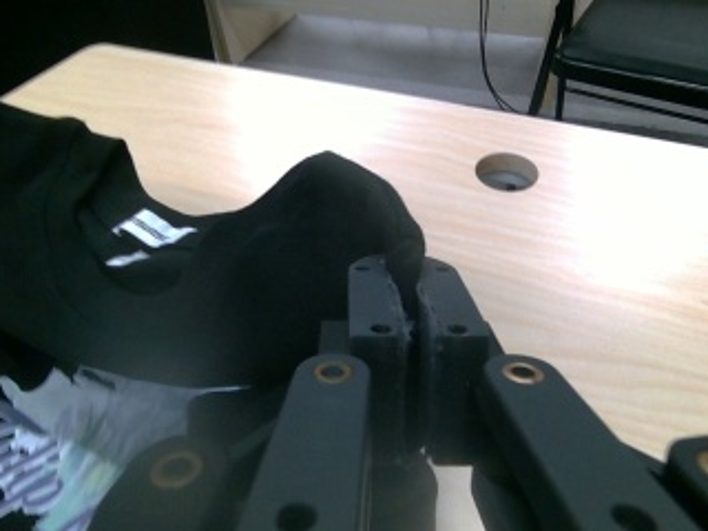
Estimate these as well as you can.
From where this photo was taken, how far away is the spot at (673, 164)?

around 38.0 centimeters

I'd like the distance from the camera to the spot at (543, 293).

around 30.9 centimeters

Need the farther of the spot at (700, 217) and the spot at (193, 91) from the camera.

the spot at (193, 91)

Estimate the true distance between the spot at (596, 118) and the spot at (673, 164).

around 123.8 centimeters

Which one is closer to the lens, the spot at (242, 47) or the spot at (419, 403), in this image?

the spot at (419, 403)

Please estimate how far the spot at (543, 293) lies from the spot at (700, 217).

around 14.0 centimeters

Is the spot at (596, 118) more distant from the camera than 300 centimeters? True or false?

false

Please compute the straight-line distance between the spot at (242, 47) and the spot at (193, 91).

around 150.8 centimeters

